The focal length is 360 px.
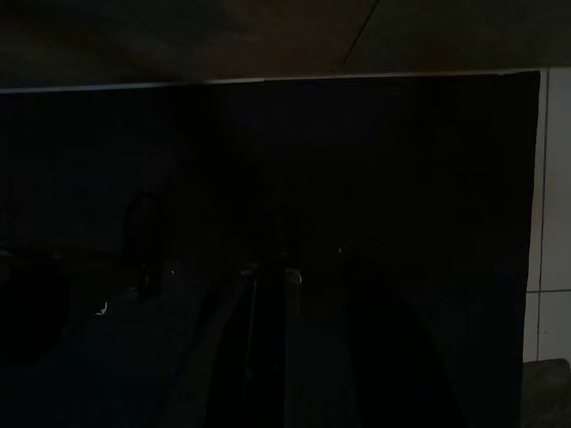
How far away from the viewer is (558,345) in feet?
2.100

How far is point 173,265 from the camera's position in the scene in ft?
2.102

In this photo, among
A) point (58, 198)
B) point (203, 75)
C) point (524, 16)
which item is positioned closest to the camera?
point (524, 16)

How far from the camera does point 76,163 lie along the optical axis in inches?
25.15

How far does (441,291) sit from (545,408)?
288 mm

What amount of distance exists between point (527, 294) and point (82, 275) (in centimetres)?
70.5

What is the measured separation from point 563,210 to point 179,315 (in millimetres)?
703

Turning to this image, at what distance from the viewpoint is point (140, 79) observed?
0.537 meters

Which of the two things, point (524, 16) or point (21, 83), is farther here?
point (21, 83)

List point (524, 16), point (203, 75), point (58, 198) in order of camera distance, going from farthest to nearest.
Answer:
1. point (58, 198)
2. point (203, 75)
3. point (524, 16)

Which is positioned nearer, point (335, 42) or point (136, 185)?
point (335, 42)

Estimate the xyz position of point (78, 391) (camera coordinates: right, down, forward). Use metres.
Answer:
(-0.375, 0.337, 0.657)

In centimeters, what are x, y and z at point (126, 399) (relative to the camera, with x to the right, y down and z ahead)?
(-28.8, 34.9, 65.4)

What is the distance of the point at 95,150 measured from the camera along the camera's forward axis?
2.084 ft

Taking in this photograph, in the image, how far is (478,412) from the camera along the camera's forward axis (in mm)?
646

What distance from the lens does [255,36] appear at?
396 millimetres

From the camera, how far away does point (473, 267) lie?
0.632 meters

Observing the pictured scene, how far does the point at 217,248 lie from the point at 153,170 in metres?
0.176

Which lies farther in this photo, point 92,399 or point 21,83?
point 92,399

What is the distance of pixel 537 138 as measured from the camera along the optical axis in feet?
2.031

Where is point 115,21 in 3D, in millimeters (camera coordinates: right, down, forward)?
(-164, -180, 349)

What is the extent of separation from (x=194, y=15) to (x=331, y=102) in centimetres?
31.4

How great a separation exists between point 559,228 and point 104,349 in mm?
840
